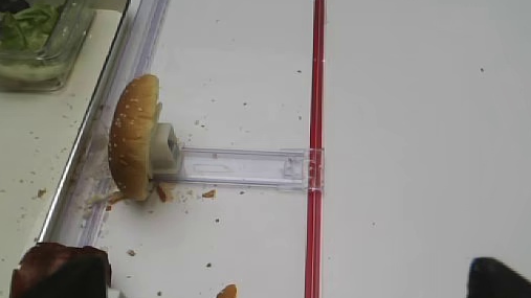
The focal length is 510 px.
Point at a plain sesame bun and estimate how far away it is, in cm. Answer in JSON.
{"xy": [136, 110], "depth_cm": 34.3}
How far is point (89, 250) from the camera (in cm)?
32.1
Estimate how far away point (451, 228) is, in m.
0.381
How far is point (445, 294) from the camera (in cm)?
35.1
